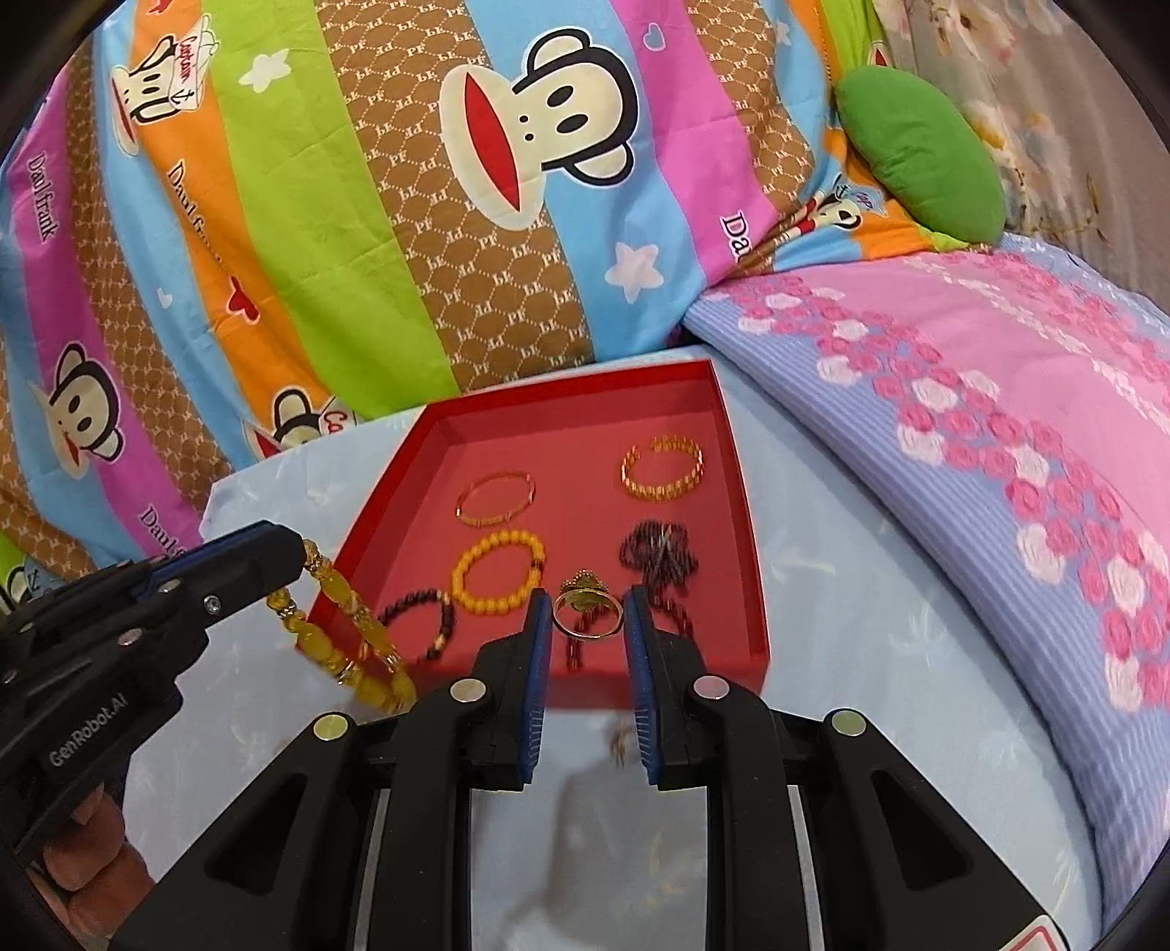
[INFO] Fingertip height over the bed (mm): 97
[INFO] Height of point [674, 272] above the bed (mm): 76
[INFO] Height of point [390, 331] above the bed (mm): 106
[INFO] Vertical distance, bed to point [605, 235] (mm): 129
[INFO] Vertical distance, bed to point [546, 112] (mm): 266
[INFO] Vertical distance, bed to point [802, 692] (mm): 0
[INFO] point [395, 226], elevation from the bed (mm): 203
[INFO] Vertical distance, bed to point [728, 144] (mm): 201
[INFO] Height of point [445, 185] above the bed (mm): 222
